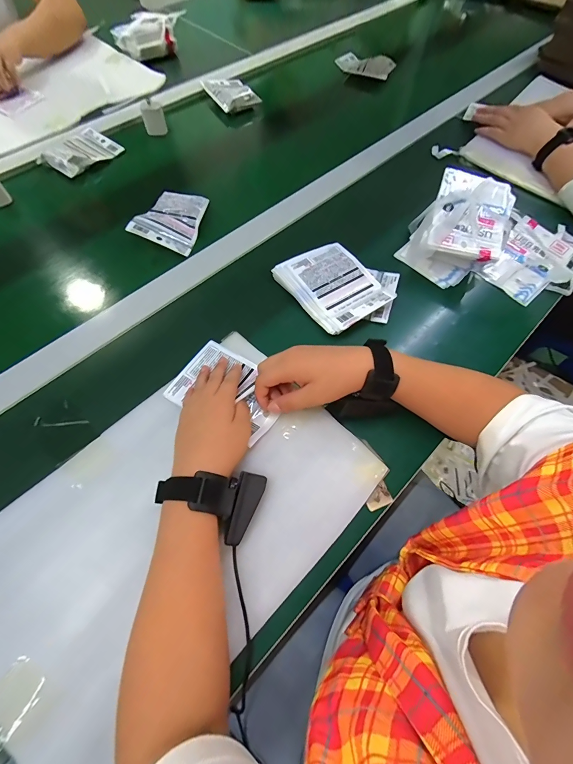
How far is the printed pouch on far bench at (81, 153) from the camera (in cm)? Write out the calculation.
Edge pixels: (38, 161), (124, 149)
True span ~ 16.8 cm
Apparent span = sqrt((124 - 38)**2 + (161 - 149)**2) = 87 px
Focal length ~ 330 px
Depth = focal length * true span / apparent span = 330 * 16.8 / 87 = 63.7 cm
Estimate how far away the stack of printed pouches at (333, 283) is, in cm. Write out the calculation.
Edge pixels: (272, 269), (394, 297)
True span ~ 18.7 cm
Apparent span = sqrt((394 - 272)**2 + (297 - 269)**2) = 125 px
Depth = focal length * true span / apparent span = 330 * 18.7 / 125 = 49.4 cm
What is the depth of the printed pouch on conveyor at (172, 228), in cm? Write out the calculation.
Edge pixels: (127, 224), (191, 251)
True span ~ 11.7 cm
Apparent span = sqrt((191 - 127)**2 + (251 - 224)**2) = 69 px
Depth = focal length * true span / apparent span = 330 * 11.7 / 69 = 56.0 cm
